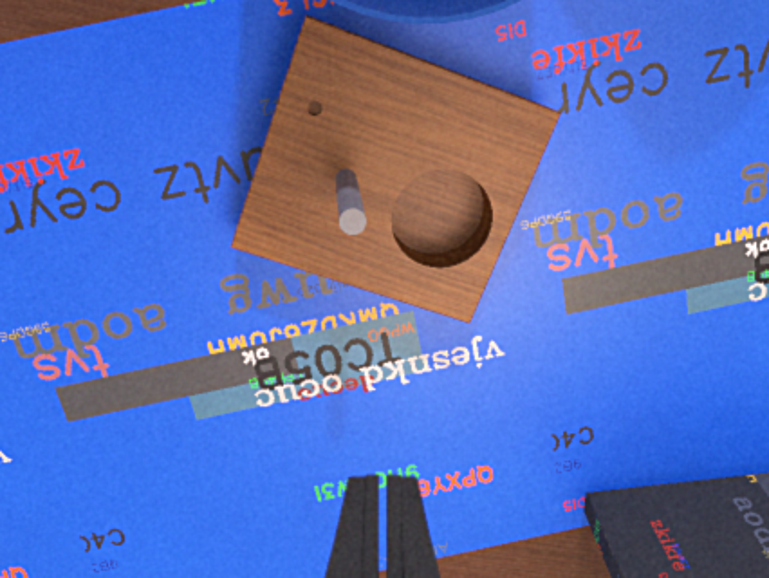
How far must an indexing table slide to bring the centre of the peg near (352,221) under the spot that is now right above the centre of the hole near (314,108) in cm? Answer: 2 centimetres
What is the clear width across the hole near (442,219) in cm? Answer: 3 centimetres
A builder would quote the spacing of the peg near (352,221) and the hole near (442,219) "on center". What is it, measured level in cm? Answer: 3 centimetres
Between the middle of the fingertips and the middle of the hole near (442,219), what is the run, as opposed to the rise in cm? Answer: 3 centimetres
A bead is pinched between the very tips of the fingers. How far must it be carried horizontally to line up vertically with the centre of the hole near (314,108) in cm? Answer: 4 centimetres
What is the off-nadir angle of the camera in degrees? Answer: 22 deg
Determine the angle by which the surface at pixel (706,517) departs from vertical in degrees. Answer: 11 deg
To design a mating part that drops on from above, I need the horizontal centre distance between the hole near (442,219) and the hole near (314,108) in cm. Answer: 5 centimetres
